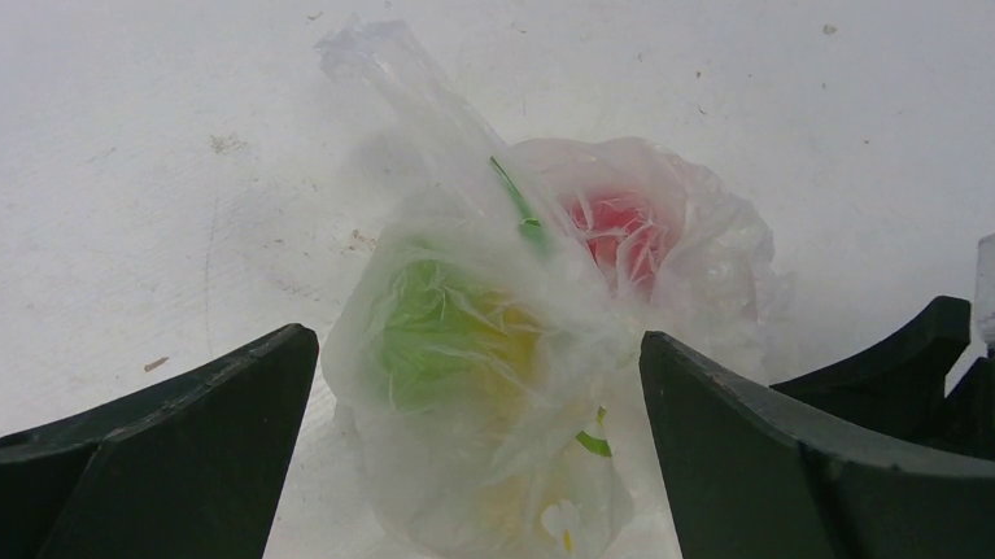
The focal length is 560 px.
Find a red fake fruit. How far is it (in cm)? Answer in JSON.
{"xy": [620, 225], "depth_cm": 31.4}
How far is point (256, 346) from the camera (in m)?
0.125
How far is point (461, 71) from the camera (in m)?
0.368
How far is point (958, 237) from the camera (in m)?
0.419
